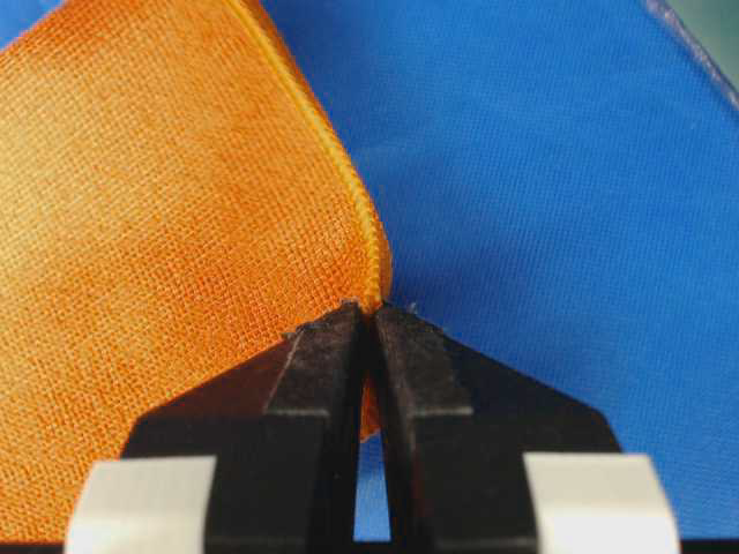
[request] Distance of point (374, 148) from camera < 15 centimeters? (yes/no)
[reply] No.
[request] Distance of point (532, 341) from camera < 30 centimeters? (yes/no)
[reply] Yes.
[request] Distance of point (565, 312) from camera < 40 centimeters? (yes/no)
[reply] Yes.
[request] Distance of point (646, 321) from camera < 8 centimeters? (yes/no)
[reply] No.
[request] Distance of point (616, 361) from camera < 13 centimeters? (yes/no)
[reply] No.
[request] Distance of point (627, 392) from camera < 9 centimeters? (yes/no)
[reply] No.
